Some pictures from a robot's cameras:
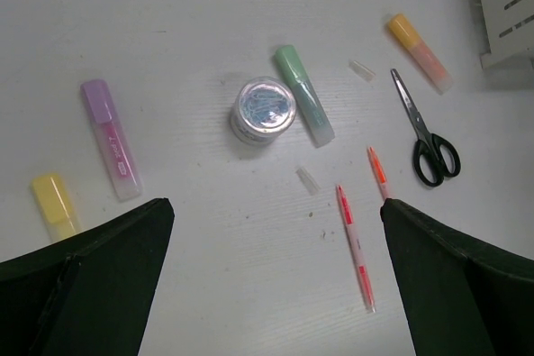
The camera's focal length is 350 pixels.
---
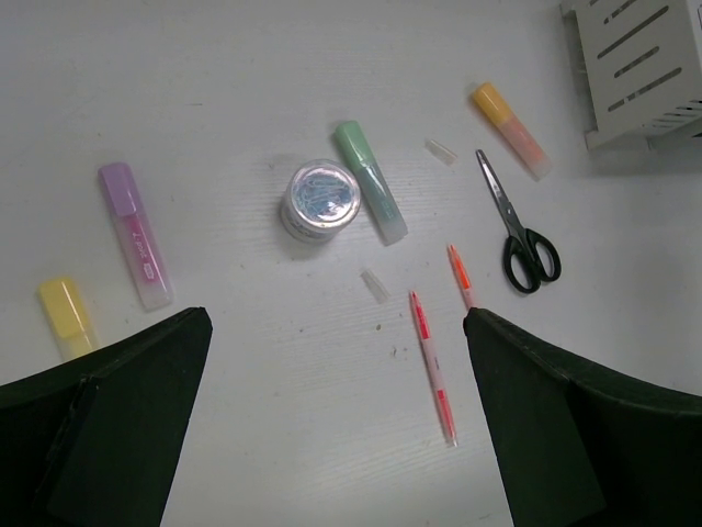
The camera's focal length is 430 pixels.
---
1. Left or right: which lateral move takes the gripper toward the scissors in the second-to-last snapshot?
Right.
